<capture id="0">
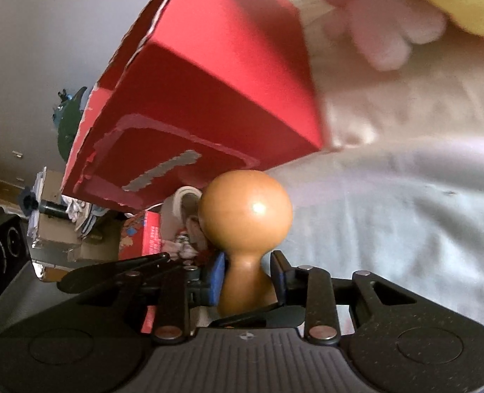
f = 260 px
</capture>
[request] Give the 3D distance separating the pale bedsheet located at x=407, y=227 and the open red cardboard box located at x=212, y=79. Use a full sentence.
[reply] The real-world distance between the pale bedsheet located at x=407, y=227 and the open red cardboard box located at x=212, y=79 is approximately 12.0 cm.
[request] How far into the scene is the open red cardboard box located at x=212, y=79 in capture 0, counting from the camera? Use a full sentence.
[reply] The depth of the open red cardboard box located at x=212, y=79 in capture 0 is 11.2 cm.
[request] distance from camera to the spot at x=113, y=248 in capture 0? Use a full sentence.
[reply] The photo places the spot at x=113, y=248 in capture 0 at a depth of 109.1 cm.
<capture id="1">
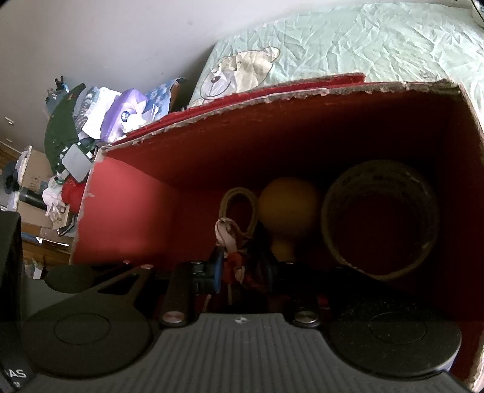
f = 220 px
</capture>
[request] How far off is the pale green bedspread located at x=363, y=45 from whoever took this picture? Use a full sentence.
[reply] The pale green bedspread located at x=363, y=45 has a depth from the camera of 22.3 cm.
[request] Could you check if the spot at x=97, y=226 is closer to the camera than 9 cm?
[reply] no
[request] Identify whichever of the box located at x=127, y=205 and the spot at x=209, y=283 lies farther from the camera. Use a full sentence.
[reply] Looking at the box located at x=127, y=205 and the spot at x=209, y=283, the one further back is the box located at x=127, y=205.
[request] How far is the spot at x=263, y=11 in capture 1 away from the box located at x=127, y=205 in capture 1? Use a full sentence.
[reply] In the real scene, the spot at x=263, y=11 in capture 1 and the box located at x=127, y=205 in capture 1 are separated by 40.9 cm, point to point.
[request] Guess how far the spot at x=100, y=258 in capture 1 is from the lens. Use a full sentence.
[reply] Relative to the camera, the spot at x=100, y=258 in capture 1 sits at a depth of 20.1 cm.
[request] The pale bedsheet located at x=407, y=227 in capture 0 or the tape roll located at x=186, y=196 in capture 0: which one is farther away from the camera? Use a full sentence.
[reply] Of the two, the pale bedsheet located at x=407, y=227 in capture 0 and the tape roll located at x=186, y=196 in capture 0, the farther is the tape roll.
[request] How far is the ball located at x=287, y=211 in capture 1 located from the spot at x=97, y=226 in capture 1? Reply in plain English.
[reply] Straight-line distance, the ball located at x=287, y=211 in capture 1 to the spot at x=97, y=226 in capture 1: 18.7 cm.
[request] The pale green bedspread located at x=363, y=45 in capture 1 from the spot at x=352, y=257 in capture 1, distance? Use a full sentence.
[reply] The pale green bedspread located at x=363, y=45 in capture 1 and the spot at x=352, y=257 in capture 1 sit about 27.4 cm from each other.
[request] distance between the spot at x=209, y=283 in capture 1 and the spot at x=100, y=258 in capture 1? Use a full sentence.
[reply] Measured in 3D, the distance from the spot at x=209, y=283 in capture 1 to the spot at x=100, y=258 in capture 1 is 17.8 cm.
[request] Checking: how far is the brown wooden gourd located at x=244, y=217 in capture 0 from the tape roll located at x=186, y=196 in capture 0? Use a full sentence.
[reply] The distance separating the brown wooden gourd located at x=244, y=217 in capture 0 and the tape roll located at x=186, y=196 in capture 0 is roughly 11.2 cm.
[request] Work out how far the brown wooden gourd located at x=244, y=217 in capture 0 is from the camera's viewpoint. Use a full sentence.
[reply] The depth of the brown wooden gourd located at x=244, y=217 in capture 0 is 12.8 cm.
